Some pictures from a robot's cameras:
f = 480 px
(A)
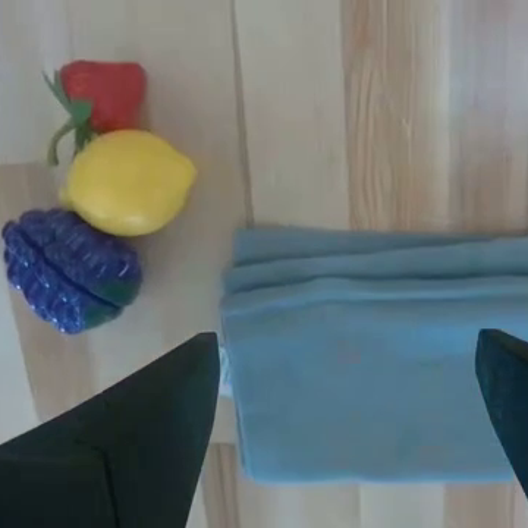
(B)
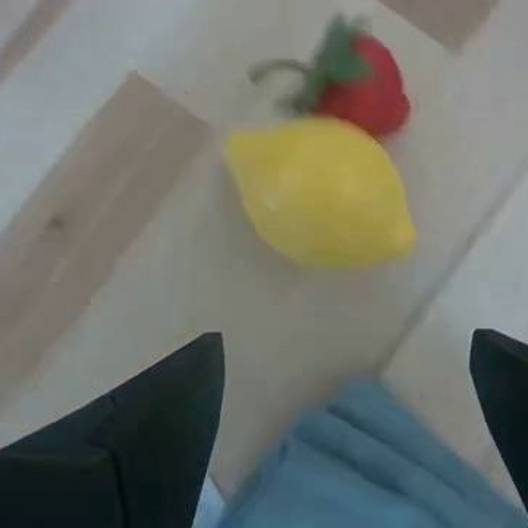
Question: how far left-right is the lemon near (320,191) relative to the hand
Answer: Left 6 mm

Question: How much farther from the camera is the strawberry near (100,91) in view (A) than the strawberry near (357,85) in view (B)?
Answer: 47 mm

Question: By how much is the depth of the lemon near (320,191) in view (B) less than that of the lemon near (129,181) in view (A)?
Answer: 57 mm

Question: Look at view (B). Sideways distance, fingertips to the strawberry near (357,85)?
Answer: Right 5 mm

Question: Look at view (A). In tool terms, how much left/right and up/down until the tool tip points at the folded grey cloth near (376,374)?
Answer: Right 23 mm, down 69 mm

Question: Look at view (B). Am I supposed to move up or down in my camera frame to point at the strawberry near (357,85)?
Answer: Up

